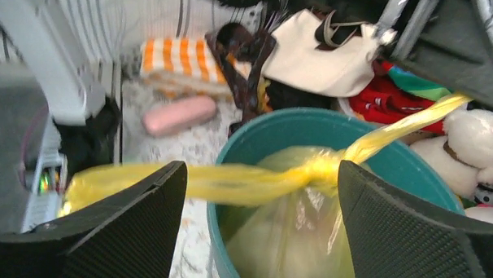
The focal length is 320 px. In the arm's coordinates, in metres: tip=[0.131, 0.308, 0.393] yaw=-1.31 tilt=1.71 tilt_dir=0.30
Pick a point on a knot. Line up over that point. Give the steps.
Knot: at (325, 168)
Going straight down, the gripper lands at: (230, 263)
Offset right in the picture ~ 0.064 m
Offset up in the picture ~ 0.061 m
Picture right, in the arm's axes = (cos(yaw), sin(yaw)) = (cos(-1.31), sin(-1.31)) = (0.258, -0.966)
Picture up, in the arm's axes = (-sin(yaw), cos(yaw)) = (0.966, 0.258)
Move = offset right * picture right + offset up * picture up = 0.064 * (0.258, -0.966) + 0.061 * (0.966, 0.258) = (0.075, -0.046) m
Target = tip + move = (0.131, 0.308) + (0.075, -0.046) = (0.206, 0.262) m
Length of the move = sqrt(0.075**2 + (-0.046)**2) = 0.088 m
Lined up to begin with (within 0.02 m)? 0.088 >= 0.02, so no
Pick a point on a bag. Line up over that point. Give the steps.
Bag: at (301, 253)
Going straight down, the gripper lands at: (230, 263)
Offset right in the picture ~ 0.055 m
Offset up in the picture ~ 0.015 m
Picture right, in the arm's axes = (cos(yaw), sin(yaw)) = (cos(-1.31), sin(-1.31)) = (0.258, -0.966)
Picture up, in the arm's axes = (-sin(yaw), cos(yaw)) = (0.966, 0.258)
Move = offset right * picture right + offset up * picture up = 0.055 * (0.258, -0.966) + 0.015 * (0.966, 0.258) = (0.029, -0.049) m
Target = tip + move = (0.131, 0.308) + (0.029, -0.049) = (0.160, 0.259) m
Length of the move = sqrt(0.029**2 + (-0.049)**2) = 0.057 m
Lined up to begin with (within 0.02 m)? 0.057 >= 0.02, so no
